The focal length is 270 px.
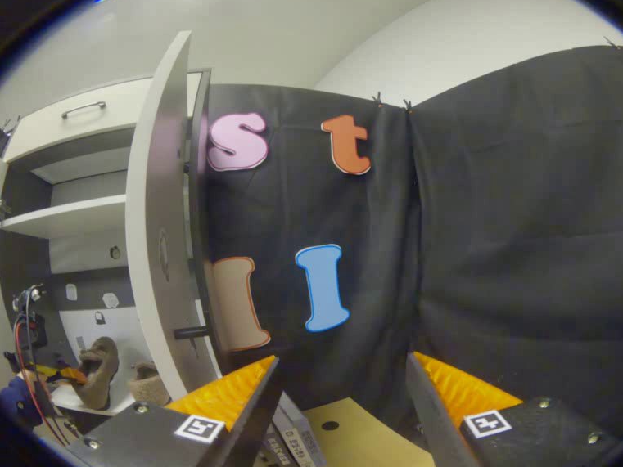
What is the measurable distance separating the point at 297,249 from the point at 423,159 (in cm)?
61.9

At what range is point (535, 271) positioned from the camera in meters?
0.51

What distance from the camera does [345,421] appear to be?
649 mm

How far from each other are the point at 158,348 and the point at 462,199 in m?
0.89

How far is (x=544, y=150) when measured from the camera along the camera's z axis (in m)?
0.49

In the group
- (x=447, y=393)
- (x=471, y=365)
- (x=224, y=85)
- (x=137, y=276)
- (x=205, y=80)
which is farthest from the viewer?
(x=224, y=85)

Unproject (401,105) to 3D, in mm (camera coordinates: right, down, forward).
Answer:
(418, -727, 1094)

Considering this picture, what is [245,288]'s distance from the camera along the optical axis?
76.2 centimetres

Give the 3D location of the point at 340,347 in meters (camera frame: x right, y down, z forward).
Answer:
(0.097, 0.456, 0.844)

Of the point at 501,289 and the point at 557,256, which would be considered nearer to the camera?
the point at 557,256

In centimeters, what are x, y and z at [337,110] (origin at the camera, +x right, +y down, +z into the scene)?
(9.2, -57.0, 95.3)

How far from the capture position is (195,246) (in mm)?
396

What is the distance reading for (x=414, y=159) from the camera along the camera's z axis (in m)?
0.96

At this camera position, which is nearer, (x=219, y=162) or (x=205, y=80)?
(x=205, y=80)

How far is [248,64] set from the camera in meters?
1.93

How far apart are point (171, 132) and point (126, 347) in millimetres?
638

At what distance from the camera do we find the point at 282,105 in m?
0.89

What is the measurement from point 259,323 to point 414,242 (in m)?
0.64

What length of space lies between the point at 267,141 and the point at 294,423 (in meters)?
0.92

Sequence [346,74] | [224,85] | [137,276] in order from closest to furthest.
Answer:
1. [137,276]
2. [224,85]
3. [346,74]

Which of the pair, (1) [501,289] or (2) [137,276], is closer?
(2) [137,276]

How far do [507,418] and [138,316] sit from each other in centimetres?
21.1

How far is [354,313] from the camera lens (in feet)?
2.86
